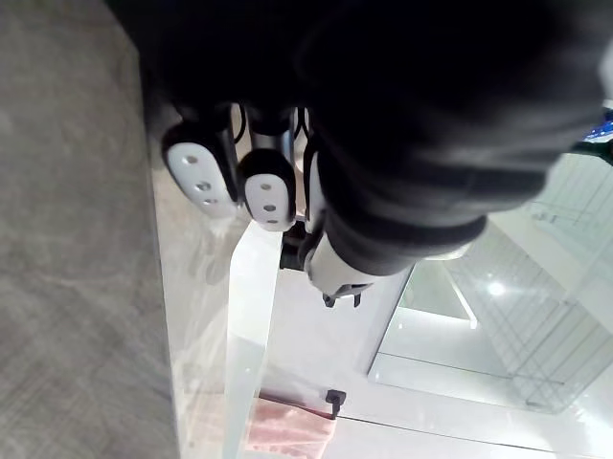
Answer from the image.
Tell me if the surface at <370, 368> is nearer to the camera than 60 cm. Nope.
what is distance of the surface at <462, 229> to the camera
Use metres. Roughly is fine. The distance between the lens and the surface at <462, 229> is 0.07 m.
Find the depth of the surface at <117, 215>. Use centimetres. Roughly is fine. From the lens, the surface at <117, 215> is about 9 cm away.
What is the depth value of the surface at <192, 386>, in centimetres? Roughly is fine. Relative to the camera, the surface at <192, 386> sits at a depth of 15 cm.
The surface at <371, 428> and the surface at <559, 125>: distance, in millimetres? distance from the surface at <371, 428> to the surface at <559, 125> is roughly 1118 mm
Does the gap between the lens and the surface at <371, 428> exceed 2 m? Nope.
